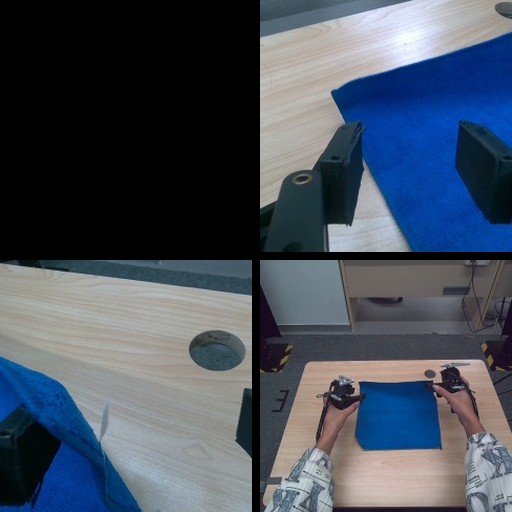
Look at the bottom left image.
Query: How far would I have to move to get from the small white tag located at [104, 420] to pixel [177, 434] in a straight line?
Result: 60 mm.
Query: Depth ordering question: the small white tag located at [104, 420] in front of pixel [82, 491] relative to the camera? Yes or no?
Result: No.
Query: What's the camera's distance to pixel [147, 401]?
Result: 194 mm.
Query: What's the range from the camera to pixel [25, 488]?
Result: 69 mm.
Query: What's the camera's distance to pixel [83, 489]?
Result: 164 mm.
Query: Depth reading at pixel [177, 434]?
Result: 174 mm.
